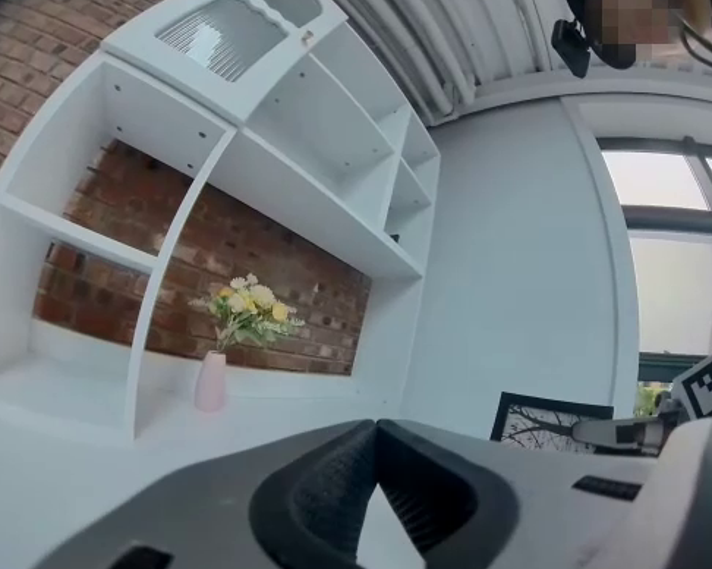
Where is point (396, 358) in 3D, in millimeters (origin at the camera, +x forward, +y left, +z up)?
(735, -140, -260)

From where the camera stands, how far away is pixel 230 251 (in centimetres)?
59.8

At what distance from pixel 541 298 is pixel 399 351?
2.113ft

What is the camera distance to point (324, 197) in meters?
0.472

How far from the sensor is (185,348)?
1.623 feet

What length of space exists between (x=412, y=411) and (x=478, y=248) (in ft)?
2.836

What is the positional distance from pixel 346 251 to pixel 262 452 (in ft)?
2.250

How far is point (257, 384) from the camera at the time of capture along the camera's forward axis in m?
0.547

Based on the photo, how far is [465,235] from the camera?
42.31 inches

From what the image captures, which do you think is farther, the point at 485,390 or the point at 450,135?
the point at 450,135

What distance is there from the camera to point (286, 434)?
0.371 m

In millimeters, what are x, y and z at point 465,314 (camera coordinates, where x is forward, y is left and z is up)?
(938, -503, -133)

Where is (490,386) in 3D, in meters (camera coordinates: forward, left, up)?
(0.753, -0.551, -0.414)

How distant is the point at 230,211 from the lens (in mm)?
595

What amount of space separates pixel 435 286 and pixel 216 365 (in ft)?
3.263

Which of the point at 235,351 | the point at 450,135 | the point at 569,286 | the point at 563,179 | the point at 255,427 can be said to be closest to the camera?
the point at 255,427

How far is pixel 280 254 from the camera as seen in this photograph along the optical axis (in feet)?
2.355

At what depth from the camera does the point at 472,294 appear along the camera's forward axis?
3.111 ft

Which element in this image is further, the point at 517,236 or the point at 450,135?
the point at 450,135

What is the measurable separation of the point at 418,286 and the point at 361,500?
74.4cm

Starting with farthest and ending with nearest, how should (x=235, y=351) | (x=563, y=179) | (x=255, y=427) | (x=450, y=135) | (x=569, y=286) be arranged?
(x=450, y=135)
(x=563, y=179)
(x=569, y=286)
(x=235, y=351)
(x=255, y=427)

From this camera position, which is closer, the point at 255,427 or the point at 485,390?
the point at 255,427

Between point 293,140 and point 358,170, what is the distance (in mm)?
241
